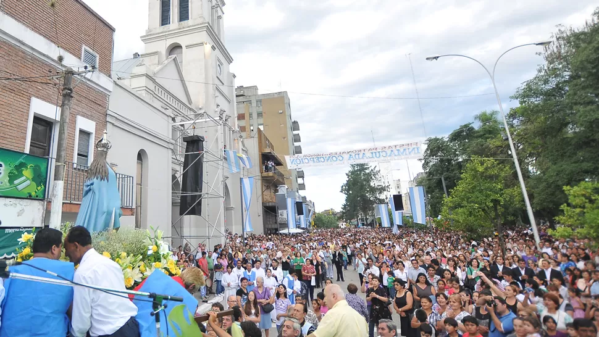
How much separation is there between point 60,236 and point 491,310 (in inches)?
219

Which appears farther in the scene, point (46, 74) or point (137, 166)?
point (137, 166)

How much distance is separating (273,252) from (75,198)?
7753 mm

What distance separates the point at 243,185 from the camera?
826 inches

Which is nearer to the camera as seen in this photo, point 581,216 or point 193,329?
point 193,329

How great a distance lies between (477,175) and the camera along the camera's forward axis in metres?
19.1

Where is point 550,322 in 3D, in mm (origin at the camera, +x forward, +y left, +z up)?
(4500, -3373, -2070)

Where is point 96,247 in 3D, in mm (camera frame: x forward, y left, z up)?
(3682, 2237, -865)

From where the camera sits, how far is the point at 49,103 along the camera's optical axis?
375 inches

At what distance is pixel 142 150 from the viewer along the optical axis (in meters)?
14.5

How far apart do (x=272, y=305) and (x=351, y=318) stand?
437cm

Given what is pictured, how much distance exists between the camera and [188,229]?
64.6 feet

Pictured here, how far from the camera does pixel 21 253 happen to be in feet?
11.5

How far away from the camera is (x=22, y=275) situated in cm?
218

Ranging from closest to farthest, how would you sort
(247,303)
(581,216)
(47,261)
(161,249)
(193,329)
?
(47,261), (193,329), (161,249), (247,303), (581,216)

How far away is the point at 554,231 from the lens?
11.7 m

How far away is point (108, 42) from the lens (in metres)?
12.2

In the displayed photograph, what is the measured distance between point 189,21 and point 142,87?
1116 cm

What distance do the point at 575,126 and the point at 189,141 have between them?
20.4 metres

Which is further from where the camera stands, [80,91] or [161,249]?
[80,91]

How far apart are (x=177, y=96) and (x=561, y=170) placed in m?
21.6

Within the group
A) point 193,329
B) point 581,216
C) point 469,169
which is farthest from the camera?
point 469,169

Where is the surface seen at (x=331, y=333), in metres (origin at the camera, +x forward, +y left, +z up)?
(3.16, -0.31, -1.56)
